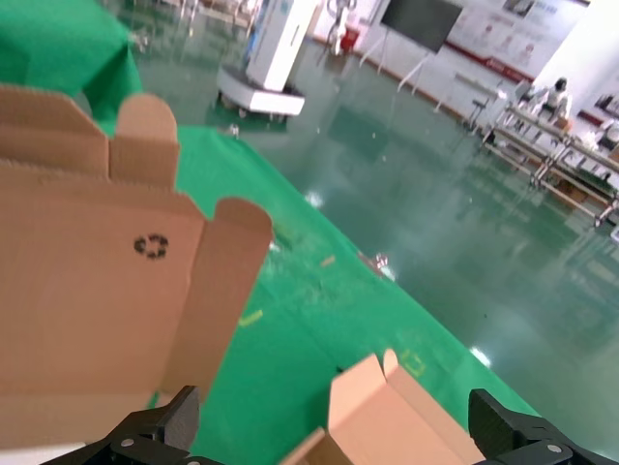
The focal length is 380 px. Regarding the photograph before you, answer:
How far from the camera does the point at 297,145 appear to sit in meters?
3.015

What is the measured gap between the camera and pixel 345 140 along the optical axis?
3575mm

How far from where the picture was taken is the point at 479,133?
5634 millimetres

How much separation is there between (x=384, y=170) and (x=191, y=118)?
1697mm

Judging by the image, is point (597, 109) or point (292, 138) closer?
point (292, 138)

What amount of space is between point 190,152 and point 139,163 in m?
0.567

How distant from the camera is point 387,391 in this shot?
0.521 meters

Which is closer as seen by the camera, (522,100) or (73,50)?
(73,50)

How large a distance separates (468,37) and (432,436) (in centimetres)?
615.0

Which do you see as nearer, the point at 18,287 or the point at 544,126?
the point at 18,287

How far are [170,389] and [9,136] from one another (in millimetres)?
283

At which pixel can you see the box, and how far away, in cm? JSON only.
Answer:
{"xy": [387, 417], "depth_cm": 48.7}

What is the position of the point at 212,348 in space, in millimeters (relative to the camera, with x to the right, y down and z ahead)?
(-91, 104, 346)

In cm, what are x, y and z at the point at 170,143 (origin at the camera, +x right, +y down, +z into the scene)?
(-10.7, -6.9, 28.6)

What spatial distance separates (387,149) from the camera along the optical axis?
149.39 inches

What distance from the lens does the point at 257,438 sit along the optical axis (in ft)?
1.347

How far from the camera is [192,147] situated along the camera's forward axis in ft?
2.762

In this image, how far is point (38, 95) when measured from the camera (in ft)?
0.721
